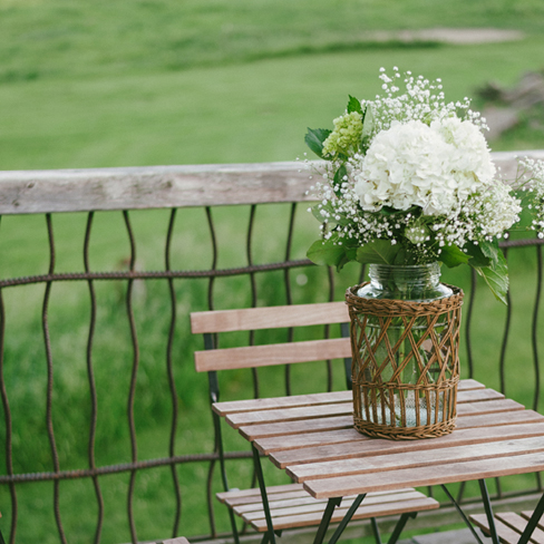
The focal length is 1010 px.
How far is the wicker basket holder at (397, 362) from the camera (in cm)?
220.5
